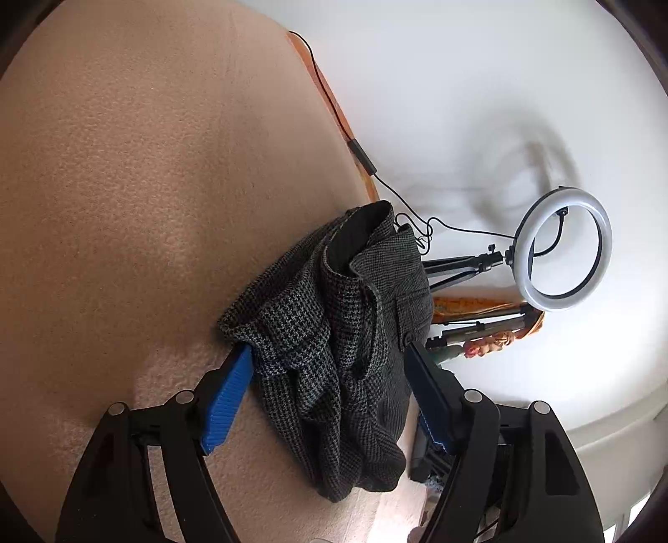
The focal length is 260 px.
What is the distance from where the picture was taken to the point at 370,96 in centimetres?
37.4

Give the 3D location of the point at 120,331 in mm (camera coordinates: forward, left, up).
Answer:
(71, 78, -20)

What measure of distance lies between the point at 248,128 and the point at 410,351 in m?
0.179

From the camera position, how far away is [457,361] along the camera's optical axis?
0.673 meters

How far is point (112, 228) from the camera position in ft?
0.239

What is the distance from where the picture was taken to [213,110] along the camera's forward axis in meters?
0.129

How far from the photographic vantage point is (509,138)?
0.330m

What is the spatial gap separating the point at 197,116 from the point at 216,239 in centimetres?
8.0

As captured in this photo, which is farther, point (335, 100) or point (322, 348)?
point (335, 100)

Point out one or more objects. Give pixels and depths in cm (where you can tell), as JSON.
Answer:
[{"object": "white wall", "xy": [459, 84], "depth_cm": 30.9}, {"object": "black tripod", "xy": [564, 251]}, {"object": "folded grey houndstooth wool pants", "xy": [342, 330], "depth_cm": 12.9}]

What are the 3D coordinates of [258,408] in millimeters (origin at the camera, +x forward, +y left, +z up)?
(124, 39, -71)

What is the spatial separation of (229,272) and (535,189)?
0.541 metres

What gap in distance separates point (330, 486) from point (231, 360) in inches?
4.68

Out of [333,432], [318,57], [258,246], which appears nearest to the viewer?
[333,432]

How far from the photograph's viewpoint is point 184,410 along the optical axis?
63 millimetres

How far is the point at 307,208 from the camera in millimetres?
215

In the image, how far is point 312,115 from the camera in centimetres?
26.9

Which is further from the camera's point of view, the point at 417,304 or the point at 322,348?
the point at 417,304
